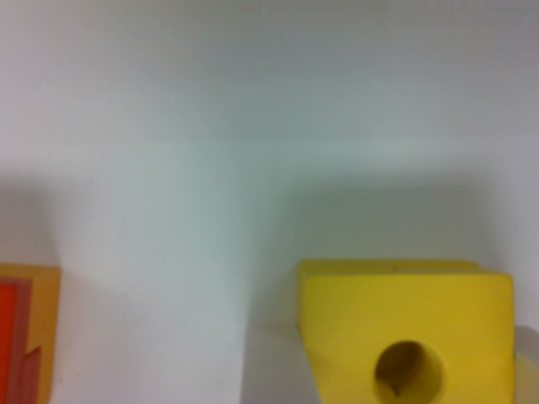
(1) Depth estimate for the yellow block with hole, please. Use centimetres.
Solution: ~12.4 cm.
